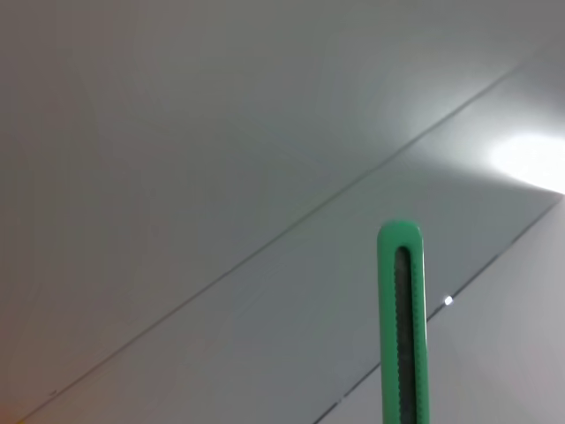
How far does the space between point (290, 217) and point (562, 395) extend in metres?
0.563

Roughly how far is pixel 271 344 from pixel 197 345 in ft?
0.420

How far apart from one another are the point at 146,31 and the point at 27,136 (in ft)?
0.354

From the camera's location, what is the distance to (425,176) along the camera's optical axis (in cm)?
72.3

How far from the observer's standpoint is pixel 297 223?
0.597m

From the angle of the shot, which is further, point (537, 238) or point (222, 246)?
point (537, 238)

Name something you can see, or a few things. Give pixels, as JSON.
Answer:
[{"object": "knife", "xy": [403, 328]}]

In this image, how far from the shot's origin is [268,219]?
0.561m

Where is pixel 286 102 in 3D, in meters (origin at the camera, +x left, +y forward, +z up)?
(-0.009, 0.498, 0.103)

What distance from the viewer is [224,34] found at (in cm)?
42.1

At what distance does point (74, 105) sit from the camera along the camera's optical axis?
1.218 ft

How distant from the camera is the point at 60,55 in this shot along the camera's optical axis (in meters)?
0.350

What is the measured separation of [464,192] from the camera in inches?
32.30

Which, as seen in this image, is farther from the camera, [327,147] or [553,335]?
[553,335]

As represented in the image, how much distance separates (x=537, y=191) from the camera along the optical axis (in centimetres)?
101.9

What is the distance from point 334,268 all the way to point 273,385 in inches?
7.26

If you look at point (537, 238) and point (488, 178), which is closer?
point (488, 178)

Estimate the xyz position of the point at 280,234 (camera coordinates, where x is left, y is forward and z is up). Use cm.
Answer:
(-0.4, 58.6, -2.2)
